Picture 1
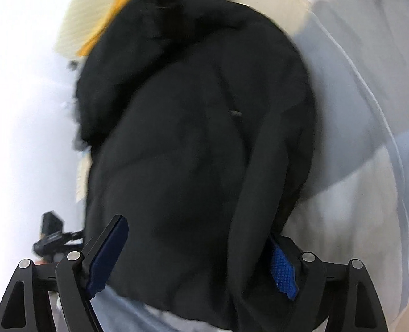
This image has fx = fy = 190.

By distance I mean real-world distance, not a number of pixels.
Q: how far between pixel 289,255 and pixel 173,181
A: ~11.2 cm.
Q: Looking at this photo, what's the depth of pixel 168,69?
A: ~24.1 cm.
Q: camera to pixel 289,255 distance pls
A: ~7.7 cm.
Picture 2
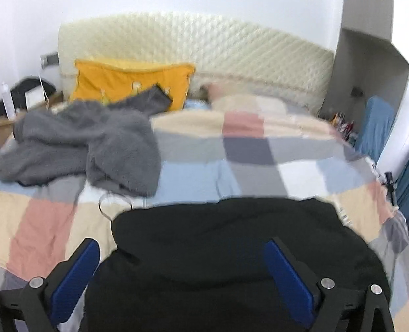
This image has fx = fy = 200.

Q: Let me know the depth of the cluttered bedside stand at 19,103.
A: ~80.3 cm.
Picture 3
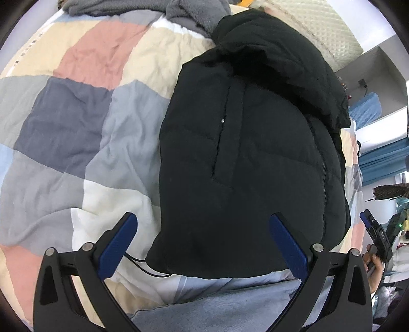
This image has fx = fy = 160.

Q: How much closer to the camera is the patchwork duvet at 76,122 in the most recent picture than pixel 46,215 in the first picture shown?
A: 18.9 cm.
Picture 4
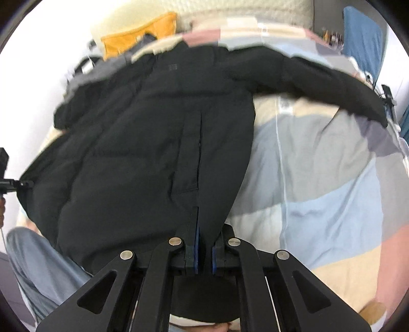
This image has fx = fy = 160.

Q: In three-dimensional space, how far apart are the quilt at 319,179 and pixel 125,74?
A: ~62.3 cm.
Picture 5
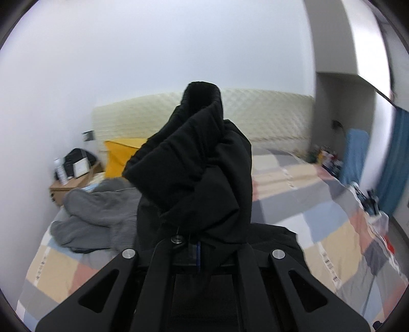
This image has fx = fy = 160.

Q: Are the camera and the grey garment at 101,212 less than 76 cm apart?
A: Yes.
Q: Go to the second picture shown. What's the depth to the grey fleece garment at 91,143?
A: ~50.9 cm.
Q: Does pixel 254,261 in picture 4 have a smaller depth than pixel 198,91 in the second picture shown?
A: Yes.
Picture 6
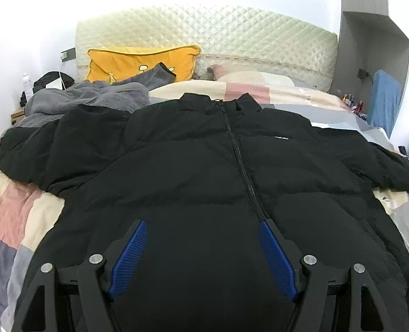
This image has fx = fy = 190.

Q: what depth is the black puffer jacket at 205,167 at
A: ~28.5 cm.
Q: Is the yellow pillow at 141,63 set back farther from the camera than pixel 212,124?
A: Yes.
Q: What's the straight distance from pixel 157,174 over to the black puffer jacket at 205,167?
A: ~7.2 cm.
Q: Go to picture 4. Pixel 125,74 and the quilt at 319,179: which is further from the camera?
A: Pixel 125,74.
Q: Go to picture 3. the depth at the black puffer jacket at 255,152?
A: ~18.2 cm.
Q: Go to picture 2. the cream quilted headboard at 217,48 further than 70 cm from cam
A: Yes.
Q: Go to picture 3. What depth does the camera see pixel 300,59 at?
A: ~19.9 cm.
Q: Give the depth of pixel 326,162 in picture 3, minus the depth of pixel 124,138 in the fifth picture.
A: -76.5 cm.
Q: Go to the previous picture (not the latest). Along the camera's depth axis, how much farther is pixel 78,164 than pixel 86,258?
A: ~57.9 cm.
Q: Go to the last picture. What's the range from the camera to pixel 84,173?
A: ~27.0 cm.
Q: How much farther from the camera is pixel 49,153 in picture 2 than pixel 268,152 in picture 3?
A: 29.3 cm.
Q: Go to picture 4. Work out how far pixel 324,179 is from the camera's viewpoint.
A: ~19.7 cm.
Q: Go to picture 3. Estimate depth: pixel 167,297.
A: ~15.4 cm.
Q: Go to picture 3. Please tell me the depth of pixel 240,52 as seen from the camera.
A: ~20.4 cm.
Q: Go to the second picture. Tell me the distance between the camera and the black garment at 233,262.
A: ~21.6 cm.
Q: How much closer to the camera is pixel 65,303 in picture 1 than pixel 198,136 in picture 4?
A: 19.0 cm.
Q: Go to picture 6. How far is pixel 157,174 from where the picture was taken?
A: ~27.1 cm.
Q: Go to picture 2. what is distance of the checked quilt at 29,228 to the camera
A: ~33.1 cm.
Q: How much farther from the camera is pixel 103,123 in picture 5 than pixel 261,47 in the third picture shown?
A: 76.2 cm.
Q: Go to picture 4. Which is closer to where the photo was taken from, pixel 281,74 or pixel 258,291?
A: Pixel 258,291.
